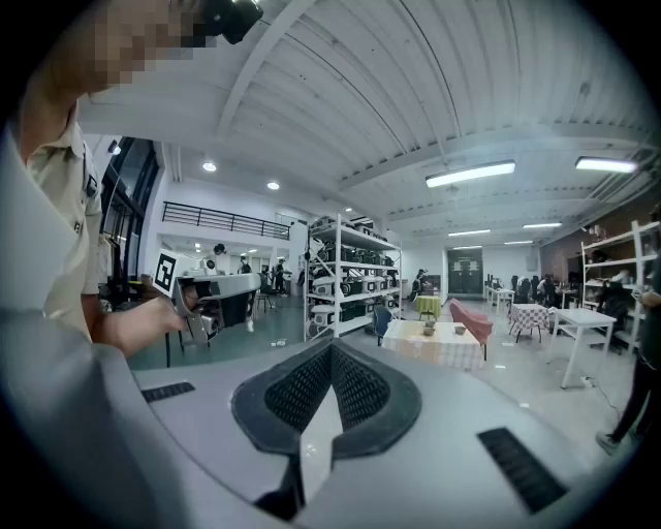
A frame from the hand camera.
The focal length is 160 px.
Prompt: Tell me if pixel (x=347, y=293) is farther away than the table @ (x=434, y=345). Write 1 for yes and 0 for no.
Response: 1

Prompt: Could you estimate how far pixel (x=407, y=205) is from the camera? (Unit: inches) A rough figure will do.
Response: 131 inches

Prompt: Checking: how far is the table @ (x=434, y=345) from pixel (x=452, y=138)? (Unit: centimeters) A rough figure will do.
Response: 224 centimeters

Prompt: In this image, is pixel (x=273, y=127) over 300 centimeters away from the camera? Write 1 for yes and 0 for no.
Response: 0

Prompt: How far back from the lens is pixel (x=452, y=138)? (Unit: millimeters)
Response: 1285 millimeters

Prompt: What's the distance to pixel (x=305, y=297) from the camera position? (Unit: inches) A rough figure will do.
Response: 82 inches

